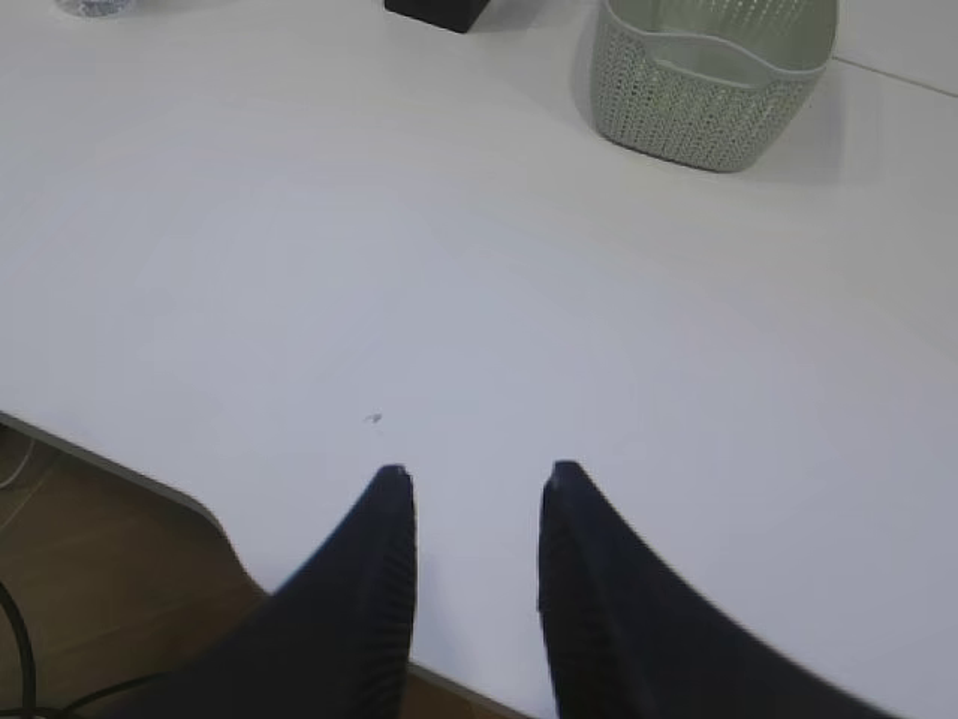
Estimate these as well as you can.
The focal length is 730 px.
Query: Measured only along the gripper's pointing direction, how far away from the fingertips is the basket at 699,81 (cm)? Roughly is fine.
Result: ~38 cm
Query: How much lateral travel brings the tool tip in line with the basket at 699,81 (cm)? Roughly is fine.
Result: right by 15 cm
